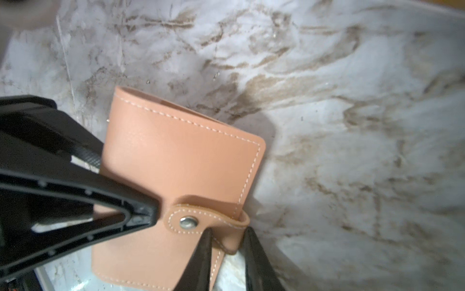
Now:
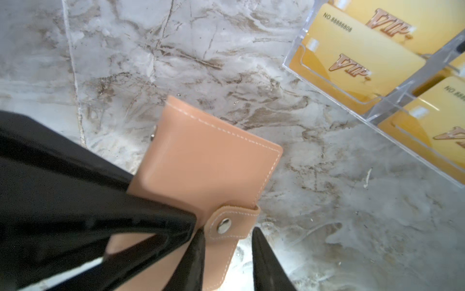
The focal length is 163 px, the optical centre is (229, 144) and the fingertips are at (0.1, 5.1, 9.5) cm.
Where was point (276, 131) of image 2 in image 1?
[286, 116]
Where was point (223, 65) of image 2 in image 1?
[196, 17]
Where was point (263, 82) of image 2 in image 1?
[259, 24]
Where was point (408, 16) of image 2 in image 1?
out of view
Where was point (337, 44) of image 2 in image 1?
out of view
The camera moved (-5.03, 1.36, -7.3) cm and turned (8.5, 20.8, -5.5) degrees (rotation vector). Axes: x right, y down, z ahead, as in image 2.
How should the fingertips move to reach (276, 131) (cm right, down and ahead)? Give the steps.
Same point in image 1: (286, 116)
Lens distortion: small
Corrected for the turn = (286, 116) rotated by (-8.5, -20.8, 5.5) degrees = (225, 144)
Parallax in x = 225 - 276 = -51 px
Pixels from centre = 225 - 229 = -4 px
Depth = (focal length · move right - pixels from centre · move ahead) / parallax = (163 · (-5.03) - (-4) · (-7.3)) / (-51) = (-819.89 - 29.2) / (-51) = -849.09 / (-51) = 16.6 cm
Right of the camera = (x - centre x) · depth / focal length = (276 - 229) · 16.6 / 163 = 4.8 cm
Down from the camera = (y - centre y) · depth / focal length = (131 - 144) · 16.6 / 163 = -1.3 cm
From the fingertips = (right, down, depth) - fingertips = (4.8, -1.3, 16.6) - (0.1, 5.1, 9.5) = (4.7, -6.4, 7.1) cm
Between the fingers? no
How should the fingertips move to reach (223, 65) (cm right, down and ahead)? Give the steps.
Same point in image 1: (196, 17)
Lens distortion: small
Corrected for the turn = (196, 17) rotated by (-8.5, -20.8, 5.5) degrees = (146, 34)
Parallax in x = 146 - 223 = -77 px
Pixels from centre = 146 - 229 = -83 px
Depth = (focal length · move right - pixels from centre · move ahead) / parallax = (163 · (-5.03) - (-83) · (-7.3)) / (-77) = (-819.89 - 605.9) / (-77) = -1425.79 / (-77) = 18.5 cm
Right of the camera ≈ -0.6 cm
Down from the camera ≈ -8.4 cm
From the fingertips = (right, down, depth) - fingertips = (-0.6, -8.4, 18.5) - (0.1, 5.1, 9.5) = (-0.7, -13.5, 9.0) cm
Between the fingers? no
